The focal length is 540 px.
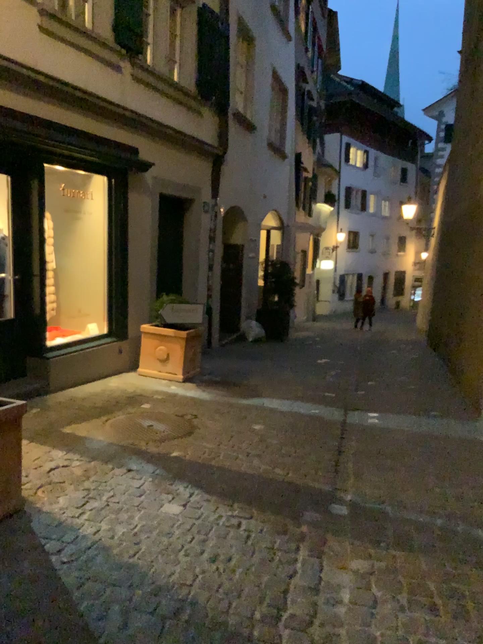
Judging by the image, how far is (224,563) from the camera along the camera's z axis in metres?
2.37

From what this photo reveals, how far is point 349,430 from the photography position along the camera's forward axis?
441cm

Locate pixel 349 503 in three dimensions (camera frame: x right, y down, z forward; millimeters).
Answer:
(622, 1072, 3062)

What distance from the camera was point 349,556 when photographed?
8.18 feet

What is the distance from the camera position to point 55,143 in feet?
15.2

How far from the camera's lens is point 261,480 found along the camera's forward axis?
3.29 metres

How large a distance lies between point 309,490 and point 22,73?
12.6 ft

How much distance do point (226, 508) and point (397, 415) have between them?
250 centimetres

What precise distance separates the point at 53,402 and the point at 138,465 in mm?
1527

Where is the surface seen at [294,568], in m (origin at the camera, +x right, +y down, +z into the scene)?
(0.24, 1.12, 2.37)

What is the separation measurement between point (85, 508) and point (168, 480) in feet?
1.89

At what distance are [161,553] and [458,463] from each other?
7.59ft

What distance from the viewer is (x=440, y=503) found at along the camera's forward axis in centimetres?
309

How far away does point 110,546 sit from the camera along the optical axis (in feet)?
7.92

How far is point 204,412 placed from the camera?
463 centimetres

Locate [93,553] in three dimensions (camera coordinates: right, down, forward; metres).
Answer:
(-0.64, 1.04, 2.34)

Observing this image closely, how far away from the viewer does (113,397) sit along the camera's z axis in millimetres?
4840

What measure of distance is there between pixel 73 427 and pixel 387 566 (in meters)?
2.46
